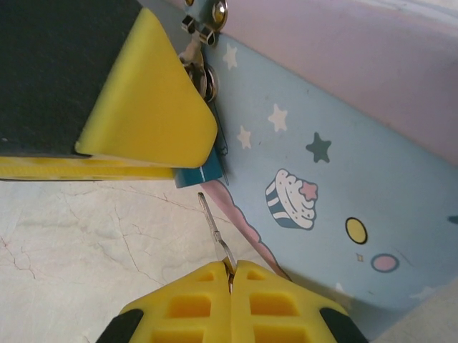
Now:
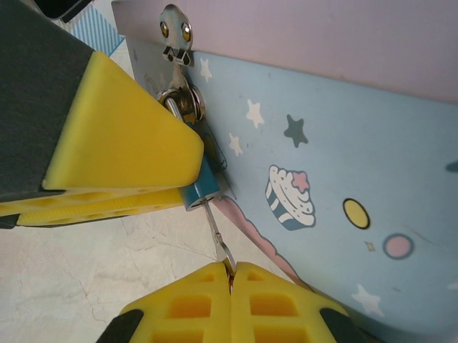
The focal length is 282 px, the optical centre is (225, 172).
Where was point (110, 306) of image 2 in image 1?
[38, 254]
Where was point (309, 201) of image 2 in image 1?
moved
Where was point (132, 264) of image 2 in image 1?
[67, 209]
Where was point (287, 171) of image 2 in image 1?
moved
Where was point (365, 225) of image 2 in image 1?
moved
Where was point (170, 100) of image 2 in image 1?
moved
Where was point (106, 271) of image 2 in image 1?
[33, 218]
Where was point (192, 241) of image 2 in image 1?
[140, 183]
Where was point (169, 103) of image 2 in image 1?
moved
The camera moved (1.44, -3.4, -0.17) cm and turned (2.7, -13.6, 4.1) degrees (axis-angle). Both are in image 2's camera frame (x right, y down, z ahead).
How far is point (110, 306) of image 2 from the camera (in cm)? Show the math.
Match in image 1: (38, 254)
Lens distortion: small
Corrected for the turn = (38, 254) rotated by (-2.7, 13.6, -4.1) degrees = (127, 268)
Parallax in y = 268 − 306 = -38 px
Pixels from centre = 268 − 172 = 96 px
Depth = (focal length × move down − pixels from centre × move ahead) / parallax = (282 × (-3.4) − 96 × (-0.17)) / (-38) = (-958.8 − (-16.32)) / (-38) = -942.48 / (-38) = 24.8 cm
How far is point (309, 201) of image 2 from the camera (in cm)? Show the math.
Match in image 1: it moved, so can't triangulate
Depth by eye ≈ 6.0 cm
